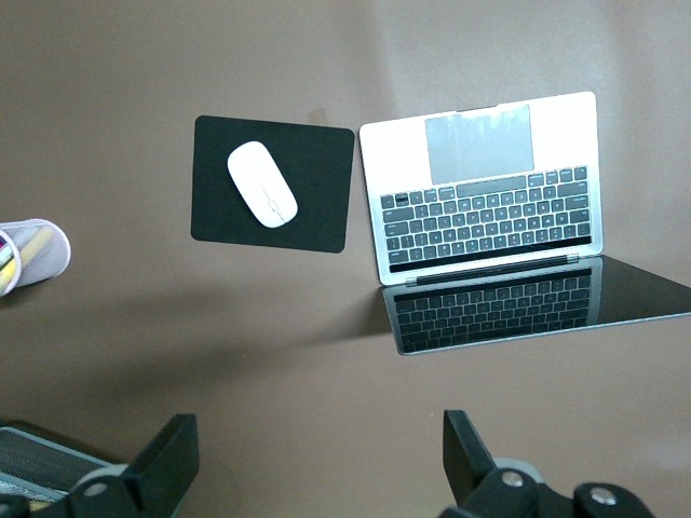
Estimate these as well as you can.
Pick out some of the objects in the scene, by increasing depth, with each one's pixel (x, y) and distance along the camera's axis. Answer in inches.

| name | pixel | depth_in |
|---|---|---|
| white mesh pen holder | [31, 250] | 19.6 |
| white computer mouse | [251, 165] | 20.6 |
| yellow highlighter | [44, 235] | 20.8 |
| black mouse pad | [315, 162] | 21.4 |
| silver laptop | [450, 193] | 21.4 |

